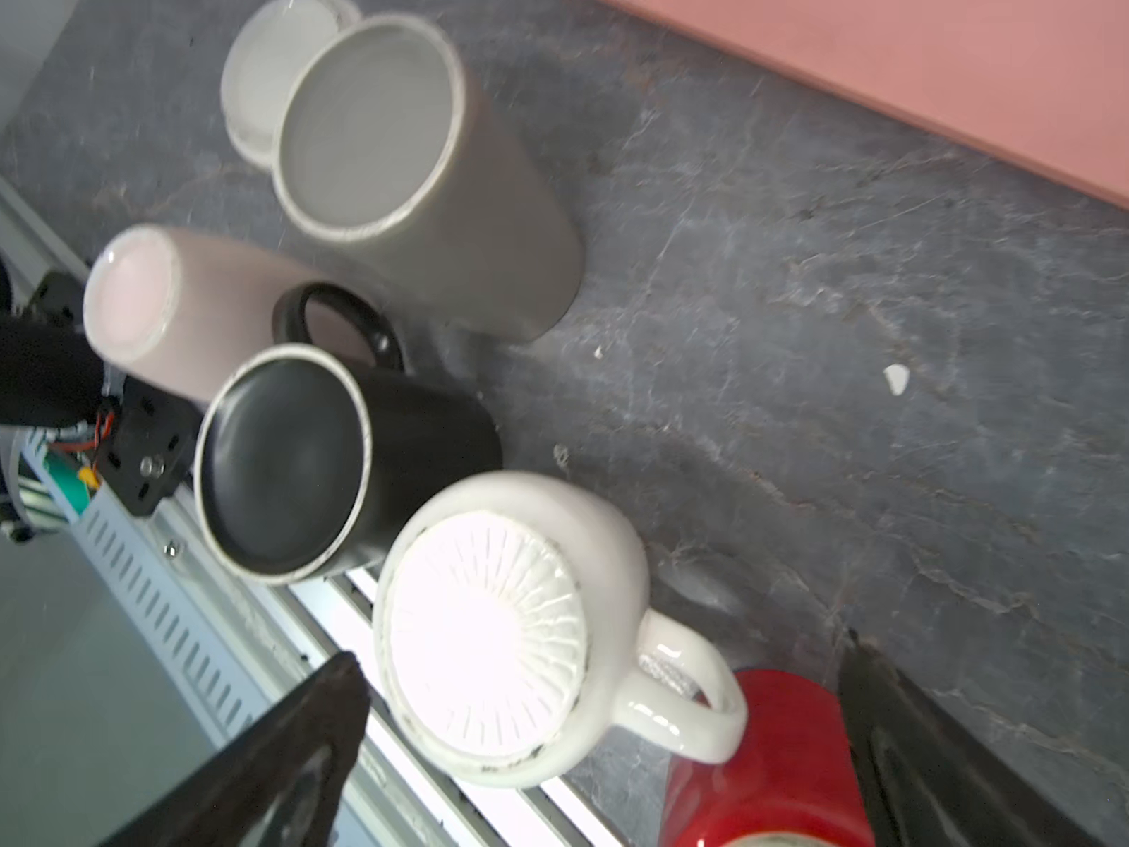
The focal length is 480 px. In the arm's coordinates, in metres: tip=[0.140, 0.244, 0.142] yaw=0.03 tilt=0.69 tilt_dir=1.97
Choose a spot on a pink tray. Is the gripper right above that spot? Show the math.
Pink tray: pixel (1107, 92)
Going straight down, the gripper lands at: (679, 574)
Error right in the image: about 0.186 m
Error up in the image: about 0.188 m
Image right, in the arm's axes = (cos(yaw), sin(yaw)) = (cos(0.03), sin(0.03)) = (1.000, 0.030)
Image up, in the arm's axes = (-sin(yaw), cos(yaw)) = (-0.030, 1.000)
Move = error right * image right + error up * image up = 0.186 * (1.000, 0.030) + 0.188 * (-0.030, 1.000) = (0.180, 0.194) m
New position = tip + move = (0.140, 0.244) + (0.180, 0.194) = (0.320, 0.438) m
Distance to move = sqrt(0.180^2 + 0.194^2) = 0.265 m
Lined up (within 0.02 m)? 0.265 >= 0.02, so no
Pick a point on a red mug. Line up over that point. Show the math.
Red mug: pixel (782, 795)
Going straight down, the gripper lands at: (679, 574)
Error right in the image: about 0.037 m
Error up in the image: about -0.043 m
Image right, in the arm's axes = (cos(yaw), sin(yaw)) = (cos(0.03), sin(0.03)) = (1.000, 0.030)
Image up, in the arm's axes = (-sin(yaw), cos(yaw)) = (-0.030, 1.000)
Move = error right * image right + error up * image up = 0.037 * (1.000, 0.030) + (-0.043) * (-0.030, 1.000) = (0.038, -0.042) m
New position = tip + move = (0.140, 0.244) + (0.038, -0.042) = (0.178, 0.202) m
Distance to move = sqrt(0.038^2 + (-0.042)^2) = 0.057 m
Lined up to begin with (within 0.02 m)? 0.057 >= 0.02, so no
